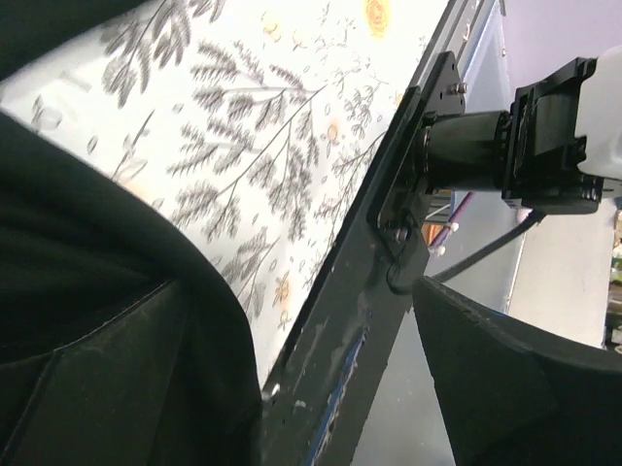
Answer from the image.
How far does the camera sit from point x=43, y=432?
About 69 millimeters from the camera.
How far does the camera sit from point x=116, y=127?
About 127 millimeters from the camera.
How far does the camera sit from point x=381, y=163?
About 272 millimeters from the camera.
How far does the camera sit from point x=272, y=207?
About 189 millimeters from the camera.
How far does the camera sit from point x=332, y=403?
About 251 millimeters from the camera.
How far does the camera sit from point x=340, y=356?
About 254 millimeters from the camera.
